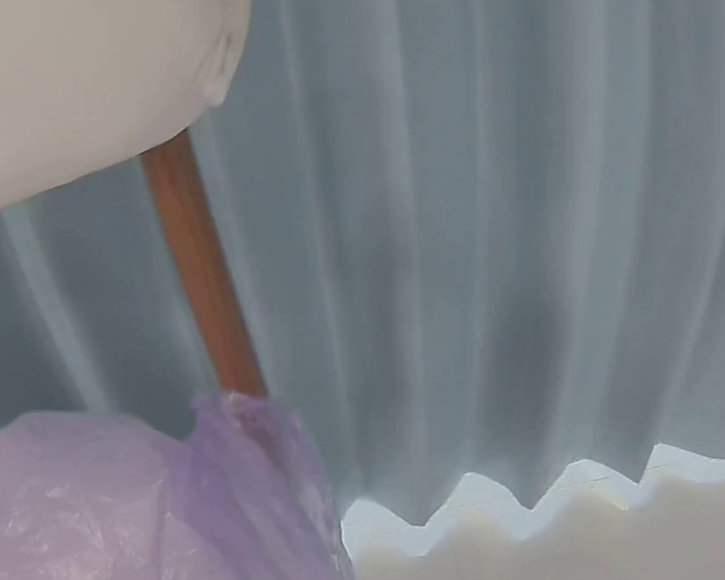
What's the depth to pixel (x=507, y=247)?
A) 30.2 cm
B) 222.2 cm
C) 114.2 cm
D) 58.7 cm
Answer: D
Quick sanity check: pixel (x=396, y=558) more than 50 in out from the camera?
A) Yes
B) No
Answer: B
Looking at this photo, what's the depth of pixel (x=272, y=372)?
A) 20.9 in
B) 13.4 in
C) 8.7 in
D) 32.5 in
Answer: A
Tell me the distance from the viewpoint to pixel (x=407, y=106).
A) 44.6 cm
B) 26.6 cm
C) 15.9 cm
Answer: A
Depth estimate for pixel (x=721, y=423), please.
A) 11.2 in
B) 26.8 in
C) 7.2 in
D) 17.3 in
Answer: B
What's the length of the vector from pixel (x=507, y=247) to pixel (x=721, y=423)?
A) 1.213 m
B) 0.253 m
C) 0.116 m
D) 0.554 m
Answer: D
